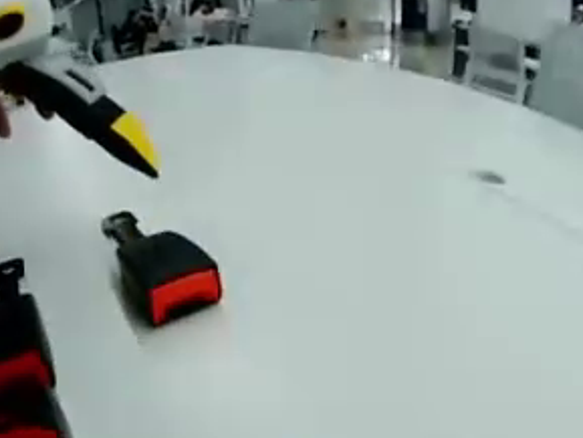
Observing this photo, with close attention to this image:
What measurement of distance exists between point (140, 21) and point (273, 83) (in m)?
5.39

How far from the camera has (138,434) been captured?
0.559ft

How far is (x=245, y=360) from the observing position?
8.63 inches

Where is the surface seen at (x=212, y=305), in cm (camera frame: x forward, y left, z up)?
(25.7, 4.8, -5.4)

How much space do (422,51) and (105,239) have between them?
5.64m

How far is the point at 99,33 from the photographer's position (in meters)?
5.31

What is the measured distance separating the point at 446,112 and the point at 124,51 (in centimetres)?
570.7

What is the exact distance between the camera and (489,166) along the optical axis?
0.52 m

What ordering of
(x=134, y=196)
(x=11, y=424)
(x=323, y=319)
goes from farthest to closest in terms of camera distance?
(x=134, y=196)
(x=323, y=319)
(x=11, y=424)

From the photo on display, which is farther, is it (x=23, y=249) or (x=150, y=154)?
(x=23, y=249)

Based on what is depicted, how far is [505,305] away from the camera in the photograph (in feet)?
0.89

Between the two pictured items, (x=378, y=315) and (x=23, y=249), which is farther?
(x=23, y=249)

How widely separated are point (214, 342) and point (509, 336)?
188mm

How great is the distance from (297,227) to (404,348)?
146mm

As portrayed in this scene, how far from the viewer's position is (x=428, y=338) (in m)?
0.24

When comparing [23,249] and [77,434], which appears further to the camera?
[23,249]

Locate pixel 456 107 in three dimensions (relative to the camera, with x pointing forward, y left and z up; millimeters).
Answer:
(810, -344, 232)

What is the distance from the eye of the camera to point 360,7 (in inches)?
217.41

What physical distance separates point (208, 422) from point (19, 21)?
9.97 inches

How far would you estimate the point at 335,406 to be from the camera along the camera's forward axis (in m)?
0.19

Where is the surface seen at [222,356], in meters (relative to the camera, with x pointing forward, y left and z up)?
(0.220, 0.036, -0.074)

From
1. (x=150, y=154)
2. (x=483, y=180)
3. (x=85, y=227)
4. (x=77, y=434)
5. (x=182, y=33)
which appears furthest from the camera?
(x=182, y=33)

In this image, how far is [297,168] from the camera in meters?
0.47
